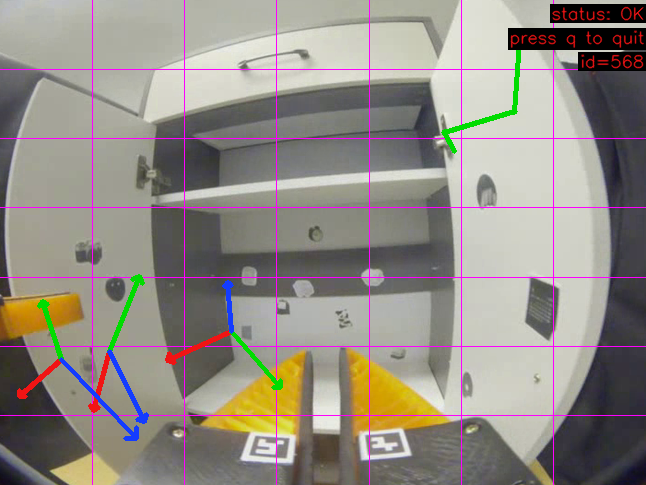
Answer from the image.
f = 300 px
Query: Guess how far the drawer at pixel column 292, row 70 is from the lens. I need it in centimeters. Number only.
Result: 35.4
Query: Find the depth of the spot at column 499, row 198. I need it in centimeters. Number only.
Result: 20.9
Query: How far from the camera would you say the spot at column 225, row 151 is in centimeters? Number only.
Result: 61.1
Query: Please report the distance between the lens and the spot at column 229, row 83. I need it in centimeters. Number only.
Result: 36.8
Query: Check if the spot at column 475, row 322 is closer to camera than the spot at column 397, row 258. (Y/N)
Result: Y
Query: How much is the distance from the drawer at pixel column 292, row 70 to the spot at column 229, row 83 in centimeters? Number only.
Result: 9.8
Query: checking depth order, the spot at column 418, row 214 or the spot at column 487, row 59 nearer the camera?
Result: spot at column 487, row 59
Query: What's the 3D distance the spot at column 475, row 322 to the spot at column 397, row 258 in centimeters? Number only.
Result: 33.1
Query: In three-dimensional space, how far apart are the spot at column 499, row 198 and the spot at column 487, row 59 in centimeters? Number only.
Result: 13.2
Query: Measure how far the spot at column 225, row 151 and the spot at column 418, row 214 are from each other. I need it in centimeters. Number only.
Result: 45.4
